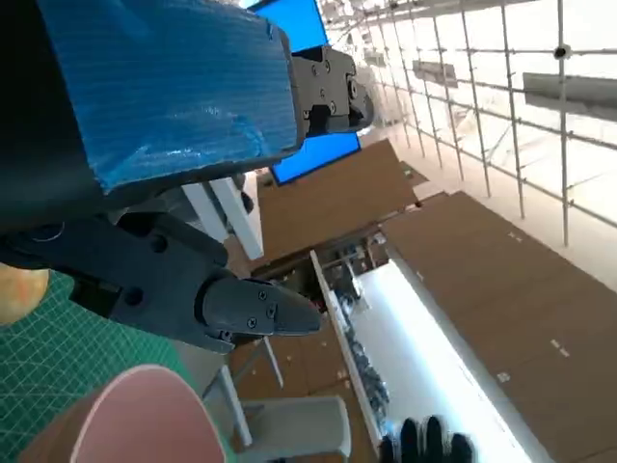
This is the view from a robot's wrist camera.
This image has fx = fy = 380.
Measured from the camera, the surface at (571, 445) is 1.54 m away.
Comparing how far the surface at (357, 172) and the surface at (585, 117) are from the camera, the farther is the surface at (357, 172).
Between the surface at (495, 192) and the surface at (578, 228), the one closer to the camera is the surface at (578, 228).
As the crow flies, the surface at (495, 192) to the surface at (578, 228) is 0.97 m.
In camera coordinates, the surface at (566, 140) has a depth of 2.76 m.
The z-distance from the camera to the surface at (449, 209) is 3.32 m.
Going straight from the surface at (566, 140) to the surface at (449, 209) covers 0.99 m.
